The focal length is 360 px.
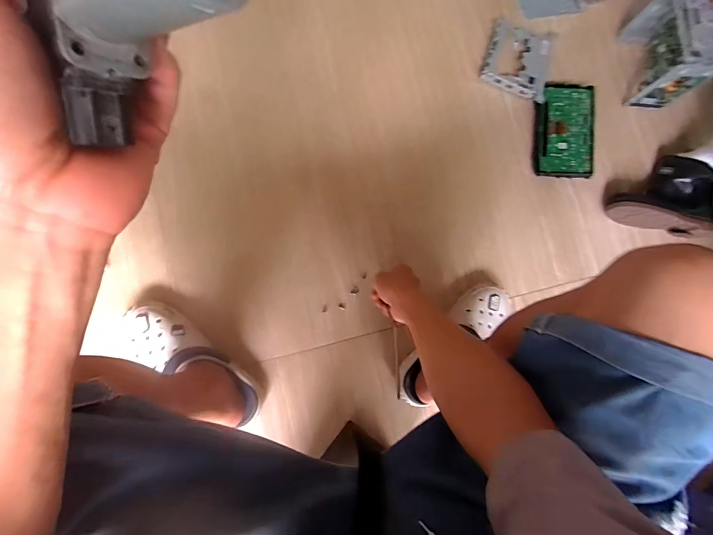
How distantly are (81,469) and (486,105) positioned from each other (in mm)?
854

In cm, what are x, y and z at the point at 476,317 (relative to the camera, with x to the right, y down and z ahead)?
(22.2, 9.2, 66.8)

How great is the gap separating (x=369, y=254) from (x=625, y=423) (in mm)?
500

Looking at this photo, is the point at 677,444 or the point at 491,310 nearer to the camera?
the point at 677,444

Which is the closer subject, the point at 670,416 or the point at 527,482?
the point at 527,482

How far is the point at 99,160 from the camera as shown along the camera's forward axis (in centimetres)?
14.7

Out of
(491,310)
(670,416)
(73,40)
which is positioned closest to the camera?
(73,40)

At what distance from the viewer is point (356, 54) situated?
75.6 cm

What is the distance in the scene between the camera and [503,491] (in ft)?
0.834

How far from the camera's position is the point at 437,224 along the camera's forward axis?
753 millimetres

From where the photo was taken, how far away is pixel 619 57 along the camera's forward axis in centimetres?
80.8

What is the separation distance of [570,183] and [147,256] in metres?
0.880

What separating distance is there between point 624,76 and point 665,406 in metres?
0.834

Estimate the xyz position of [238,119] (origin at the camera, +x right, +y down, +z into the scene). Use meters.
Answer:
(-0.229, -0.287, 0.700)

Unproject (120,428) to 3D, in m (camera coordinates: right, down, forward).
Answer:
(-0.165, 0.113, 0.252)

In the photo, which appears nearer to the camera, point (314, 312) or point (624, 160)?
point (314, 312)

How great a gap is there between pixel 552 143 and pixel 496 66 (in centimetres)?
20.1

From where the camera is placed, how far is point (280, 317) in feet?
2.248

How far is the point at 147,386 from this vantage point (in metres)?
0.379

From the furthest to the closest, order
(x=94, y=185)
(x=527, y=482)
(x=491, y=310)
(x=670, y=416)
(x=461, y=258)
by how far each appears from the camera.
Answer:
1. (x=461, y=258)
2. (x=491, y=310)
3. (x=670, y=416)
4. (x=527, y=482)
5. (x=94, y=185)

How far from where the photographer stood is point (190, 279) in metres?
0.674

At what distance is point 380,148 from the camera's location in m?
0.753

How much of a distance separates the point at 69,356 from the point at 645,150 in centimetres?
102.3
